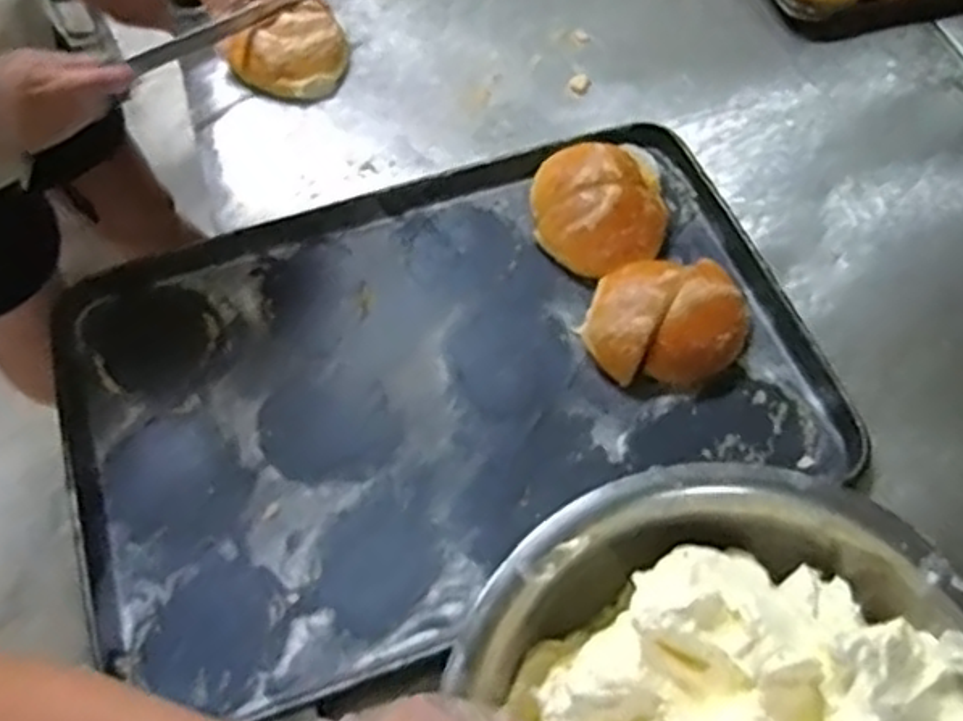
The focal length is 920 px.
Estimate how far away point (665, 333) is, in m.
0.757
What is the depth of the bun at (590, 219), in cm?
85.3
